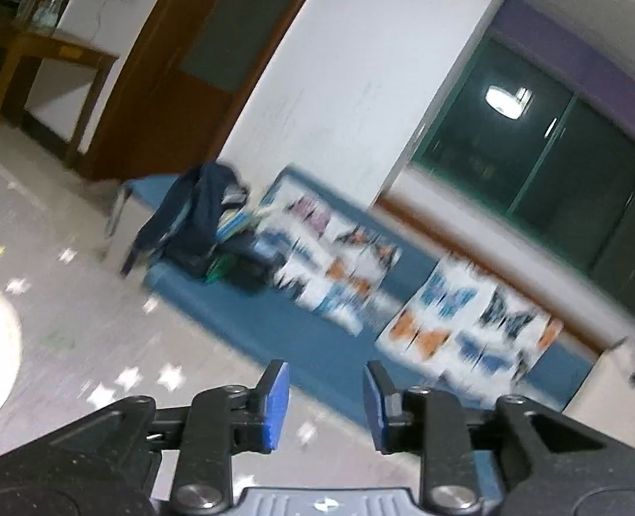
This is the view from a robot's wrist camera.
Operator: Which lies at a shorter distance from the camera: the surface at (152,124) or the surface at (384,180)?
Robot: surface at (384,180)
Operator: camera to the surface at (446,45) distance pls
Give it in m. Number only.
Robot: 1.7
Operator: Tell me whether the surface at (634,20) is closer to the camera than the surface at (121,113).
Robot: Yes.
